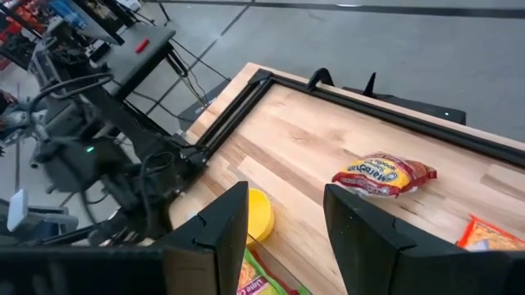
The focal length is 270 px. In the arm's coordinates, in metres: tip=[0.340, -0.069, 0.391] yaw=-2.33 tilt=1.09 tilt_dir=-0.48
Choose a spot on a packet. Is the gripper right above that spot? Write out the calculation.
Packet: at (383, 175)
Going straight down, the gripper lands: below the picture
Offset right in the picture ~ 0.037 m
Offset up in the picture ~ 0.182 m
Picture right, in the arm's axes = (cos(yaw), sin(yaw)) = (cos(-2.33), sin(-2.33)) = (-0.688, -0.725)
Picture up, in the arm's axes = (-sin(yaw), cos(yaw)) = (0.725, -0.688)
Move = offset right * picture right + offset up * picture up = 0.037 * (-0.688, -0.725) + 0.182 * (0.725, -0.688) = (0.106, -0.152) m
Target = tip + move = (0.340, -0.069) + (0.106, -0.152) = (0.446, -0.221) m
Length of the move = sqrt(0.106**2 + (-0.152)**2) = 0.185 m
Lined up (within 0.02 m)? 0.185 >= 0.02, so no
